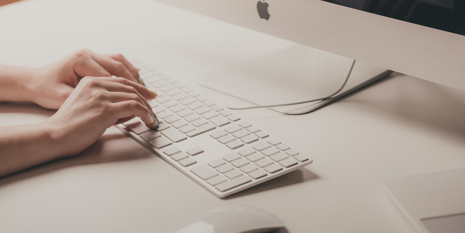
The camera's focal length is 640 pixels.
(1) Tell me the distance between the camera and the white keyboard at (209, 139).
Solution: 1112 mm
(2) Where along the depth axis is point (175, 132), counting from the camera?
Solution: 1134 mm
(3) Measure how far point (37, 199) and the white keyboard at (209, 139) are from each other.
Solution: 302 mm
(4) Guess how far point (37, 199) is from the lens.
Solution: 998 mm
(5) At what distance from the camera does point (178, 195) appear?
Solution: 1006 mm
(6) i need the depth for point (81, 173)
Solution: 1056 mm
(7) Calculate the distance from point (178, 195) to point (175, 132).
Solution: 160 mm
